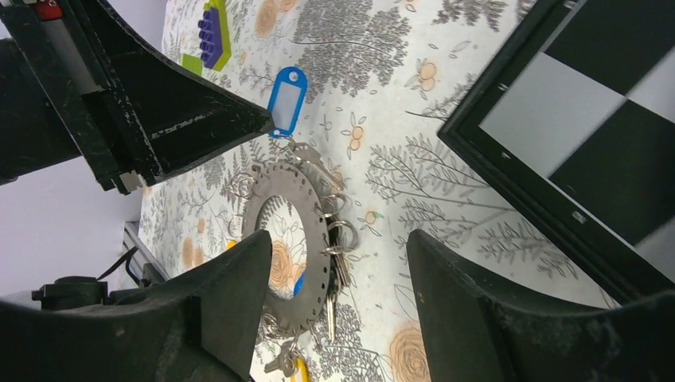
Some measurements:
### Given a maximum jaw aperture of 4 cm, is the blue tag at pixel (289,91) narrow enough to be grasped between the jaws?
Yep

### which way does the silver key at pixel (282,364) move in the image to get to the purple-and-green block at pixel (214,36), up or down?
Up

### Quick one: is the blue tag closer to the lens than the purple-and-green block at pixel (214,36), or farther?
Closer

### Which way does the blue tag have to go in the picture to reach the silver key? Up or down?
Down

### left or right: which way must the purple-and-green block at pixel (214,36) shift to be centred horizontally in the frame?
Right

